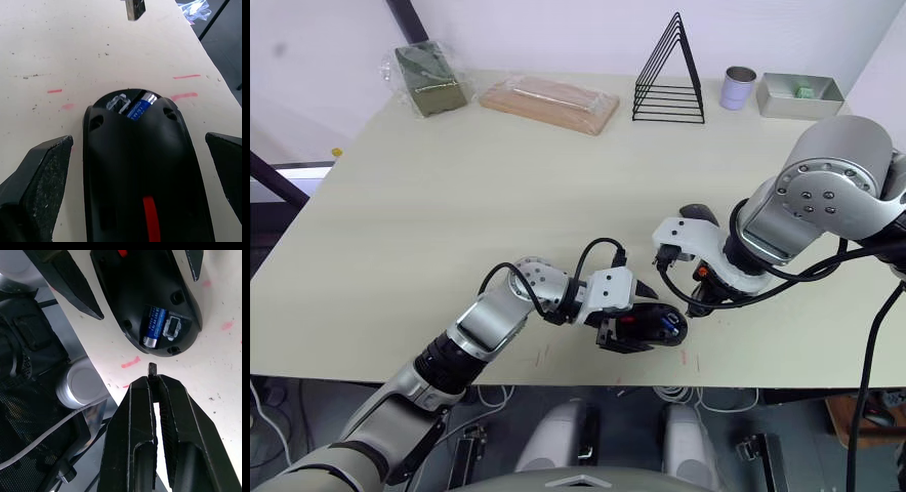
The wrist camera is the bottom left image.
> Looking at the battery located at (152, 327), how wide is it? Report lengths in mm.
10 mm.
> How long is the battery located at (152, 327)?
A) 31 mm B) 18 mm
A) 31 mm
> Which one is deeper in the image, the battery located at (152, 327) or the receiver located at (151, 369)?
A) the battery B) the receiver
A) the battery
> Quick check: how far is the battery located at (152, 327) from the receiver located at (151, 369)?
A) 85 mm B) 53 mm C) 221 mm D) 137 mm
B) 53 mm
